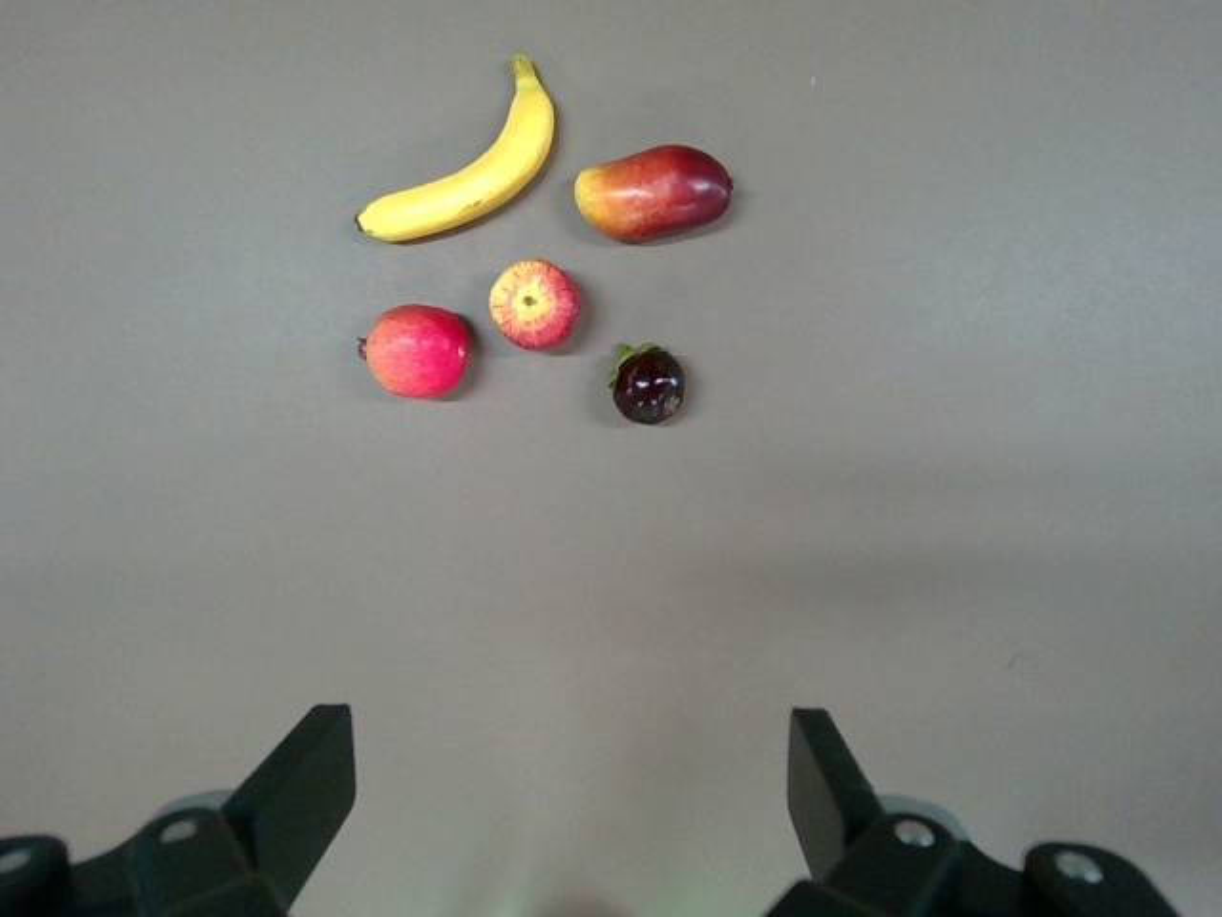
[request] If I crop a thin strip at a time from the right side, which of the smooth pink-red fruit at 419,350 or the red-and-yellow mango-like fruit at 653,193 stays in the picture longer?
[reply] the smooth pink-red fruit
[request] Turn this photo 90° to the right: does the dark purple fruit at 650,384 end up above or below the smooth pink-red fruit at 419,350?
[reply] below
